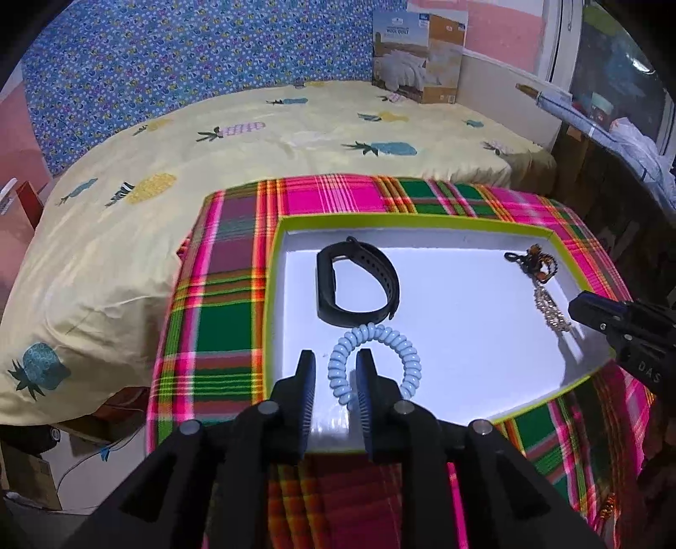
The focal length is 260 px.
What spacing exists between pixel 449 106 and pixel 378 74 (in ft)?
1.421

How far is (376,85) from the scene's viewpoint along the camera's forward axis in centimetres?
113.1

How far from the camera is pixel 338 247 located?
18.2cm

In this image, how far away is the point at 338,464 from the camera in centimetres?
11.4

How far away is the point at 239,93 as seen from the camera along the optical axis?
847mm

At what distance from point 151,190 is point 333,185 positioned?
0.395 m

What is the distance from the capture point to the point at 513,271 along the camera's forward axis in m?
0.204

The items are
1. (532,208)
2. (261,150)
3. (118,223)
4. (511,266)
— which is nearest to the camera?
(511,266)

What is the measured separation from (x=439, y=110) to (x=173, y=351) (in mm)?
1323

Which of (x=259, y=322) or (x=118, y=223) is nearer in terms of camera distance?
(x=259, y=322)

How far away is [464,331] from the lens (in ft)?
0.537

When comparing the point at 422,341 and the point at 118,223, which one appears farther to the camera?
the point at 118,223

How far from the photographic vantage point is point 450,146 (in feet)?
1.909

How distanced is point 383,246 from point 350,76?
143.1 cm

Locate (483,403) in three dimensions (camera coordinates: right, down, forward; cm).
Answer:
(9.4, 7.1, 13.2)

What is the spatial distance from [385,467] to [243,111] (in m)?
1.006

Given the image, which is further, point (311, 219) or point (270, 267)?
point (311, 219)

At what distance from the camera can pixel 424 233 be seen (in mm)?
200

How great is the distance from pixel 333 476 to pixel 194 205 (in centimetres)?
40.3

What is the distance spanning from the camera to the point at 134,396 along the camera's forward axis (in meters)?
0.461

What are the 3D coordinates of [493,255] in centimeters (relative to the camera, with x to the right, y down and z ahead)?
(15.2, -3.3, 21.4)

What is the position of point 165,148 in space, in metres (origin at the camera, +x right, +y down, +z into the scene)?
(-0.467, -0.393, 0.529)

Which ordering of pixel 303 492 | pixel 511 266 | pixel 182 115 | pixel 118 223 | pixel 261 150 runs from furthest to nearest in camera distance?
pixel 182 115
pixel 261 150
pixel 118 223
pixel 511 266
pixel 303 492
